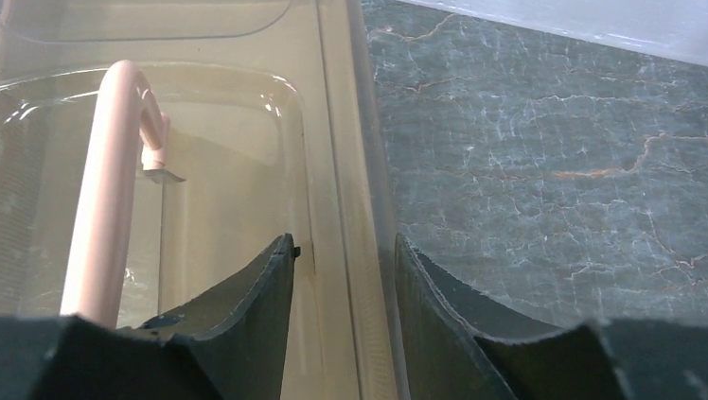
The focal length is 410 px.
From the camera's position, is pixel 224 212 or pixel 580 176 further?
pixel 580 176

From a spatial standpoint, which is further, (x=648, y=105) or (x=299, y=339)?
(x=648, y=105)

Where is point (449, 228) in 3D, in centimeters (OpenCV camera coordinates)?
(8.5, 2.5, 36.8)

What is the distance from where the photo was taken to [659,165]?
38.7cm

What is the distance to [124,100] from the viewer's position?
0.418 ft

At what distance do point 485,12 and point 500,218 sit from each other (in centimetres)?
23.4

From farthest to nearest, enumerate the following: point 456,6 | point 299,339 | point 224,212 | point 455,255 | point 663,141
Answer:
point 456,6
point 663,141
point 455,255
point 224,212
point 299,339

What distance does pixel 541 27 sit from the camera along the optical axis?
0.439 metres

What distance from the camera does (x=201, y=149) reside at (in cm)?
20.0

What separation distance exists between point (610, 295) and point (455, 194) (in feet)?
0.507

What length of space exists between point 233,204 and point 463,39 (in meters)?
0.345

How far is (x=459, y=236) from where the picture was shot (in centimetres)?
36.6

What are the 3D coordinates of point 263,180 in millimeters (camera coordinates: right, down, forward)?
(-44, -10, 199)

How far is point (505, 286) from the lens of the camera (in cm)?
35.1

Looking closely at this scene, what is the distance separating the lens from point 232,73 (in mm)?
206

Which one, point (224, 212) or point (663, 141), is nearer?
point (224, 212)

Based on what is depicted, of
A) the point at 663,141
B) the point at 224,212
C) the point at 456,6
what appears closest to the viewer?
the point at 224,212

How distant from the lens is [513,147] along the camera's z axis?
394mm

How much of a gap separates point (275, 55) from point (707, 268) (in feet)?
1.309

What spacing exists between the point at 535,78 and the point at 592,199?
135mm

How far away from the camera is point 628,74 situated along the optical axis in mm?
421

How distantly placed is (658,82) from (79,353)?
526 mm

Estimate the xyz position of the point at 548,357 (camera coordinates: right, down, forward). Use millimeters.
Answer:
(19, 15, 39)
